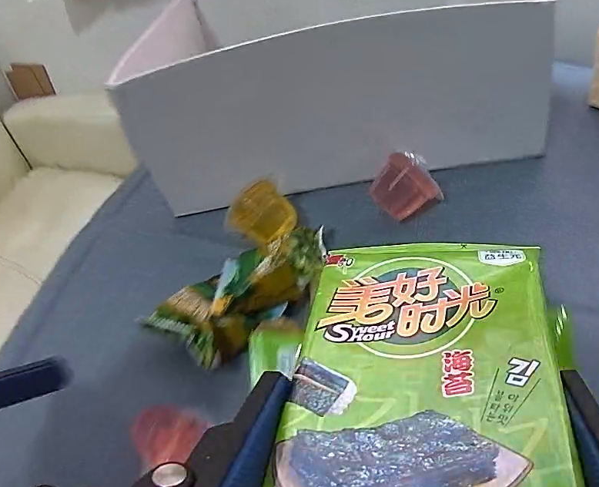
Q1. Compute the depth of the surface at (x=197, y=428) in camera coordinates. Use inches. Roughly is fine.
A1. About 9 in

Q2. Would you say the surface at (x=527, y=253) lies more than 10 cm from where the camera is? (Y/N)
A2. Y

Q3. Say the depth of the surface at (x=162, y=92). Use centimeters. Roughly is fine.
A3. About 28 cm

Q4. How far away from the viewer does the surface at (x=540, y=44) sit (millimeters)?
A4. About 240 mm

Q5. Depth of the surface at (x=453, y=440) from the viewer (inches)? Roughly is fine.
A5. About 4 in

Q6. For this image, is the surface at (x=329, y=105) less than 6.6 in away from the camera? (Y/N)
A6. N

